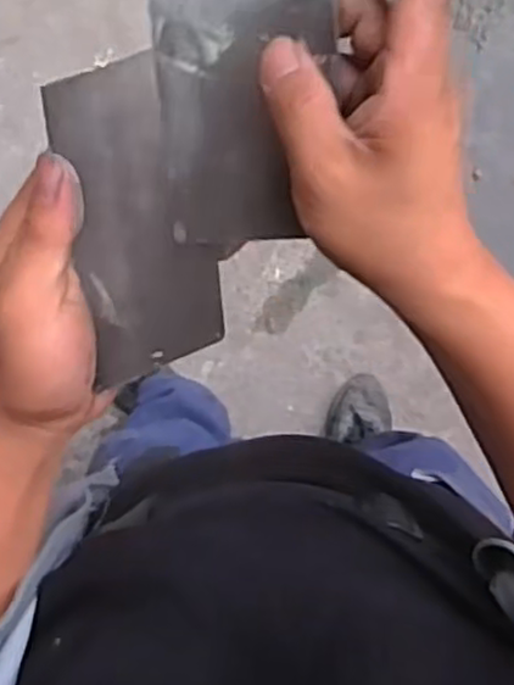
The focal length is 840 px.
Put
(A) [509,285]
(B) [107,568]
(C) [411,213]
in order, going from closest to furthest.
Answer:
(C) [411,213] < (A) [509,285] < (B) [107,568]

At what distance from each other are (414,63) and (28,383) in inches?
7.16

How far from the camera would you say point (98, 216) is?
0.338 metres

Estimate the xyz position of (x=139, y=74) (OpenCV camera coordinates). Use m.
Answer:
(-0.047, -0.107, 0.334)

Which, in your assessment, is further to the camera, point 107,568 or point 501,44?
point 501,44

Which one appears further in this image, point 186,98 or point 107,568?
point 107,568

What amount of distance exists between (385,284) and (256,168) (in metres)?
0.077

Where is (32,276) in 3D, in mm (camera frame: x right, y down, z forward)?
(-82, -24, 309)

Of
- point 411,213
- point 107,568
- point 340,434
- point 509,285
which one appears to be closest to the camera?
point 411,213

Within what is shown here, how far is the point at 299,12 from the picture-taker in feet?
1.048

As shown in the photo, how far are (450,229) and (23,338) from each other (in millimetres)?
165

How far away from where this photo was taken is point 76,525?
44.5 cm

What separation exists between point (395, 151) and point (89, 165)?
119 mm

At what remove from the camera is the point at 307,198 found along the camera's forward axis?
31.2 centimetres

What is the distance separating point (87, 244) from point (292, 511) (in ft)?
0.473

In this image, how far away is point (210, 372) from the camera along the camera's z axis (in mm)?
1387

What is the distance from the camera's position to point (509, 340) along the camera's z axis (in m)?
0.322

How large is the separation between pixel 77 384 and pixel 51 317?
0.031 m

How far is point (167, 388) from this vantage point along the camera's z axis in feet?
3.990

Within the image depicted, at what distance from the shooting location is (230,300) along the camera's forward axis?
1375 mm

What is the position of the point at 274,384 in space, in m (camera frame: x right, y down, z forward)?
(0.029, 0.069, 1.397)

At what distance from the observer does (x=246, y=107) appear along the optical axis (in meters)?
0.339

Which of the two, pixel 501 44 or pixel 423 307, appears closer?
pixel 423 307
